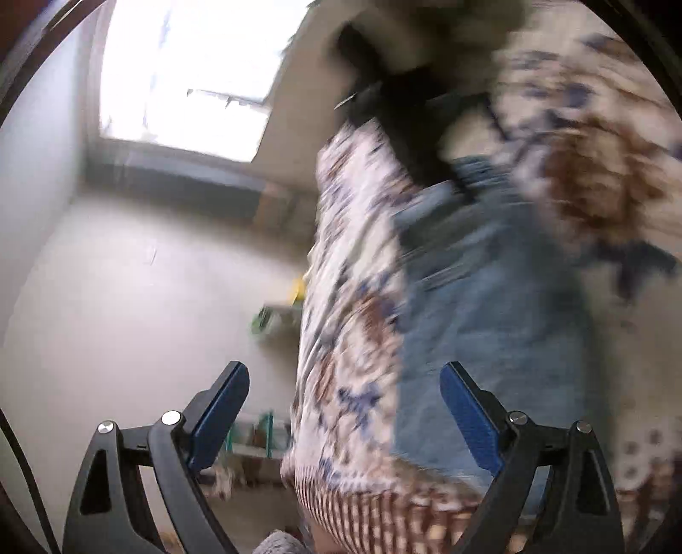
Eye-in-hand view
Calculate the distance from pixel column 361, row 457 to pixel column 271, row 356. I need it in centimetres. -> 163.7 cm.
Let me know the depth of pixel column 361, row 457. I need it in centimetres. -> 39.6 cm.
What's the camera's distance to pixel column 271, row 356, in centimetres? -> 191.2 cm.
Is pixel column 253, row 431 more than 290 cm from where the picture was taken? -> No.
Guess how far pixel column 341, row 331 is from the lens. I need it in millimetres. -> 703 mm.
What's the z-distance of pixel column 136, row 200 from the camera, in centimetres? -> 191.0 cm.
